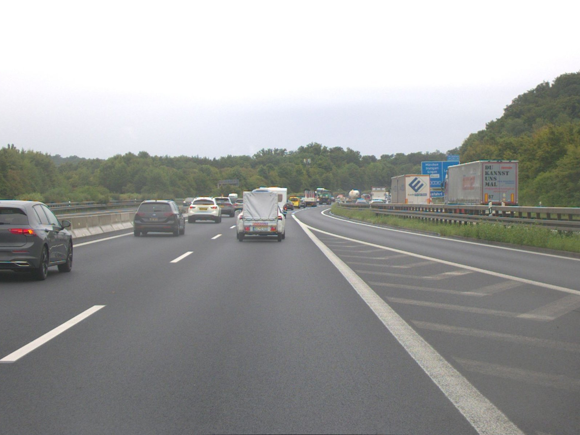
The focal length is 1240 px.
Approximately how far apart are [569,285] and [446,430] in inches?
580

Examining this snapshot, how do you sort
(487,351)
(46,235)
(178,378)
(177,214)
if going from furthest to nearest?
1. (177,214)
2. (46,235)
3. (487,351)
4. (178,378)

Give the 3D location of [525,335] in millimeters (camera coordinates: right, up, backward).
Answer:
(2677, -1328, -14129)

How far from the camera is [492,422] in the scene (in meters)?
8.45

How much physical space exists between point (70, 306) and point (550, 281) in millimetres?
9905

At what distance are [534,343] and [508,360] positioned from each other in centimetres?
156

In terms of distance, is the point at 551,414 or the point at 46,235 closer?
the point at 551,414

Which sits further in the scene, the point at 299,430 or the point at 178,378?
the point at 178,378

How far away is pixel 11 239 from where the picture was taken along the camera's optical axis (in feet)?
69.3

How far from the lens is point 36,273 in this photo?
70.6ft

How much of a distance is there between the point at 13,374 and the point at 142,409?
2.08 metres

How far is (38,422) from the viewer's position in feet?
27.7

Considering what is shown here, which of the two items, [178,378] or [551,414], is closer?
[551,414]

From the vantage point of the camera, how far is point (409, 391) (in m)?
9.90

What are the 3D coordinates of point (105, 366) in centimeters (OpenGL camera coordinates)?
(-164, -132, -1107)

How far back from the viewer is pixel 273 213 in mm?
43449

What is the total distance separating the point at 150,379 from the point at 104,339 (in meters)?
2.87

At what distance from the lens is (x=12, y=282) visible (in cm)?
2197

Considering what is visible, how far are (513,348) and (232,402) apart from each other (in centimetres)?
435

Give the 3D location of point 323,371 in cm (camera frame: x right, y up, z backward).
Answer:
(30, -135, -1096)

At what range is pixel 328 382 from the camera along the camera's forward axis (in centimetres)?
1028

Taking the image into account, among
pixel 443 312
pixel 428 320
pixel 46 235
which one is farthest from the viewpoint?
pixel 46 235

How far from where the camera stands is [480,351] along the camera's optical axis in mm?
12406
